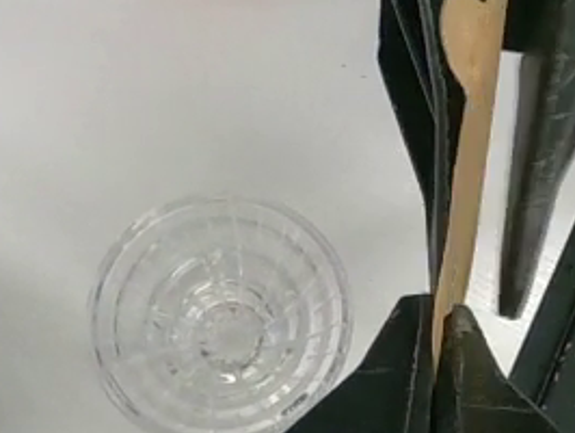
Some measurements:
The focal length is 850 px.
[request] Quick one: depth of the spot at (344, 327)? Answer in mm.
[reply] 359 mm
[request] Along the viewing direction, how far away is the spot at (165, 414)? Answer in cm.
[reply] 34.7 cm
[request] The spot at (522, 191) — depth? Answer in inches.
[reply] 6.6 in
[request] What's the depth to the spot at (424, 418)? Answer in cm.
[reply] 9.2 cm
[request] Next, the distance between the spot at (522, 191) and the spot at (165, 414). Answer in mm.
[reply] 220 mm
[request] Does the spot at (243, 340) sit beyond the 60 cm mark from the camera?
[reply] no
